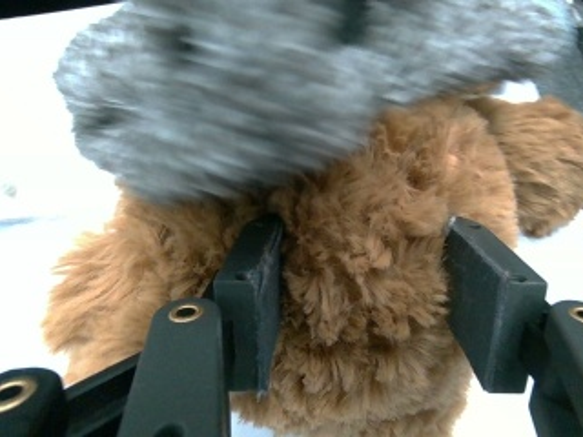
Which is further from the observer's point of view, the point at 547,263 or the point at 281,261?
the point at 547,263

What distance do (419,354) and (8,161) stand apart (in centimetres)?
33.2

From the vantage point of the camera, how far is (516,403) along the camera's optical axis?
0.497ft

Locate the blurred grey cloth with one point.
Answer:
[286, 82]

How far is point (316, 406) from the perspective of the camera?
0.092 metres

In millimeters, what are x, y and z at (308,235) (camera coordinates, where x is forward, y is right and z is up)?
(87, 4, -4)

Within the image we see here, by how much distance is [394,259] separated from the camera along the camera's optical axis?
0.085 metres

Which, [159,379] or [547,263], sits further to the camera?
[547,263]

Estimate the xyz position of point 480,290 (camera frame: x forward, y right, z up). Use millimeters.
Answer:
(72, 36, -14)

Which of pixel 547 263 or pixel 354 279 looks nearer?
pixel 354 279

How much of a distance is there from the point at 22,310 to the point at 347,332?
21.8cm

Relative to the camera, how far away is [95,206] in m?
0.263

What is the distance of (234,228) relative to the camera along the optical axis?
9.3 centimetres

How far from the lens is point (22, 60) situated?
387mm

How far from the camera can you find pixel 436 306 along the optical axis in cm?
8.6

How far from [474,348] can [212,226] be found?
0.062 m

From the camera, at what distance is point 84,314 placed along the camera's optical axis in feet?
0.335

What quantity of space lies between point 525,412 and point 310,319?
0.122 m
